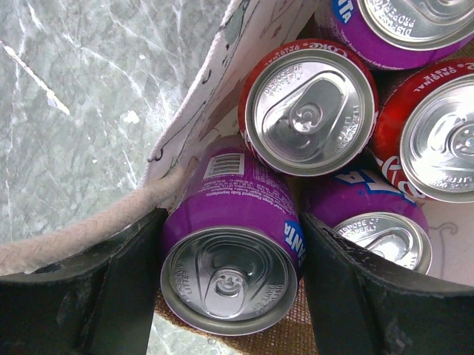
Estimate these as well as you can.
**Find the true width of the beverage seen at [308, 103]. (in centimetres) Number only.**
5.8

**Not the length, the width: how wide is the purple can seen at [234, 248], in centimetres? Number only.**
5.6

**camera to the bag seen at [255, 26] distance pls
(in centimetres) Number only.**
11.9

